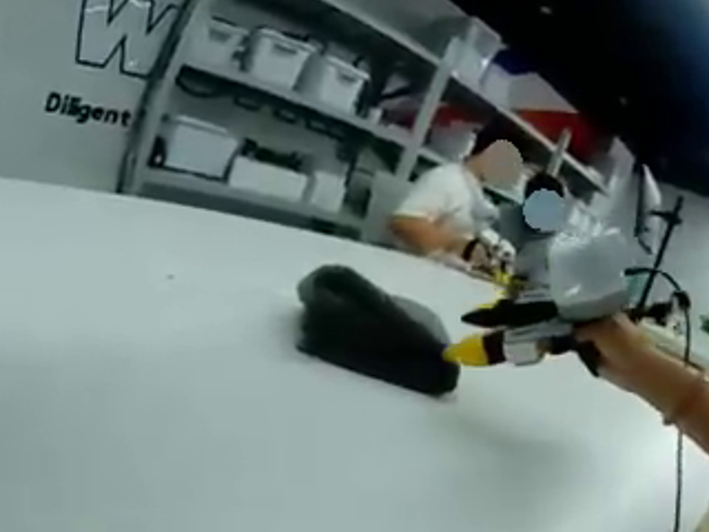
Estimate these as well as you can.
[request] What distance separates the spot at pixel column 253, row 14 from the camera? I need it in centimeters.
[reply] About 255.9 cm from the camera.
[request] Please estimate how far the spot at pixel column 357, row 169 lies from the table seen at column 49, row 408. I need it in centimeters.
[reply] Close to 322.3 cm.
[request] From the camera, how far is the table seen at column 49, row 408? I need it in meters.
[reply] Roughly 0.254 m.
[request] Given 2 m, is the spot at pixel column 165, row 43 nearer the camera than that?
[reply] no
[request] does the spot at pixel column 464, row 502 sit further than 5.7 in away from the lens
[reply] yes
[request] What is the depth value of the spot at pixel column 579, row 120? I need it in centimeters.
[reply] It's about 478.3 cm away.
